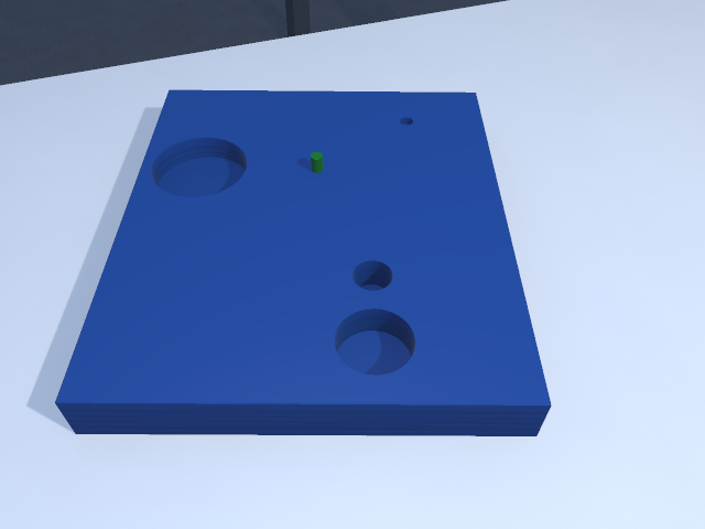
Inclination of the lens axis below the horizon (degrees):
47°
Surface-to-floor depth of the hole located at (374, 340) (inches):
0.6 inches
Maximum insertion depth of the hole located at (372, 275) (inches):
0.6 inches
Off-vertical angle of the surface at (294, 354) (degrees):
90°
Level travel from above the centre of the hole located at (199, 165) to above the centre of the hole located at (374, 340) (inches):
5.4 inches
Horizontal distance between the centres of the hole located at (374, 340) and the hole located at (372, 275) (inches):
1.3 inches
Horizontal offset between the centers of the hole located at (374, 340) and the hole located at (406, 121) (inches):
5.9 inches
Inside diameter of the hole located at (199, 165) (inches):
1.9 inches
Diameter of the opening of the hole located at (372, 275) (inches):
0.7 inches
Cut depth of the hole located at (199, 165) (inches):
0.5 inches
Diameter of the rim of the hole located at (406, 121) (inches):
0.3 inches
